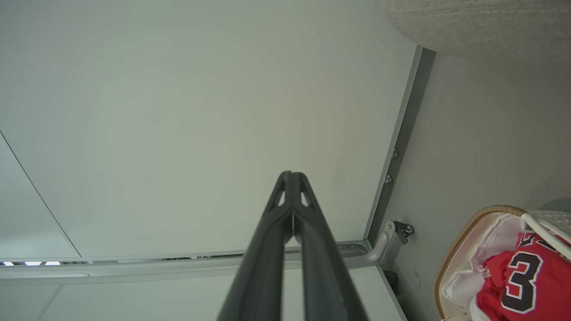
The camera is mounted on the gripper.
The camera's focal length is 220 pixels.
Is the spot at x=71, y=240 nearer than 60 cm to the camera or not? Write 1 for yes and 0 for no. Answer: 0
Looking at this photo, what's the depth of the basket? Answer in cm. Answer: 37.4 cm.
